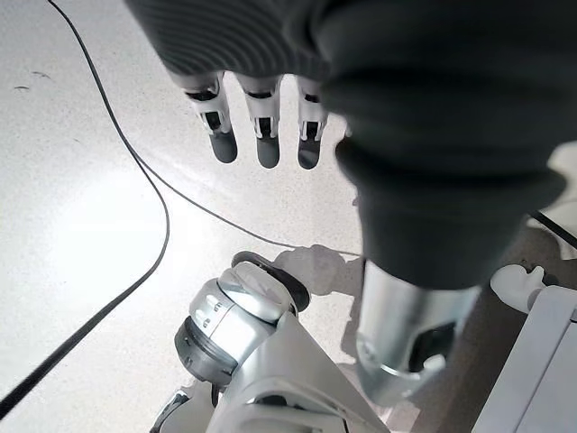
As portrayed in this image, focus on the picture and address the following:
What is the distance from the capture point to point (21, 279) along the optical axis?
58.0 centimetres

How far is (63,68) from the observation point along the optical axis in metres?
0.599

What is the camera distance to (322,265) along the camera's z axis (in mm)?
648

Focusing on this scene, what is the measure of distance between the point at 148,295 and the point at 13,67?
56.2 cm

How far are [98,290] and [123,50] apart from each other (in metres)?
0.521

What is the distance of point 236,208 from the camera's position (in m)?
0.630

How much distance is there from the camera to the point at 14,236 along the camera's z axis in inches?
22.92

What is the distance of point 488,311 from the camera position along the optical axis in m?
0.680

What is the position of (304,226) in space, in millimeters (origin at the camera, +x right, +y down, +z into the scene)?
(45, -28, 649)

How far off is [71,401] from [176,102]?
2.197ft

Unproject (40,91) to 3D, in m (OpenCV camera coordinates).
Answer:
(-0.521, -0.311, 0.594)

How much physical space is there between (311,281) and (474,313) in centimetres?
40.7

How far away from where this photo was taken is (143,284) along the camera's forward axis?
59.5 cm

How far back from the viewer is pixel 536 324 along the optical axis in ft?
1.855

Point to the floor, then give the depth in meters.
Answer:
(82, 207), 0.593 meters
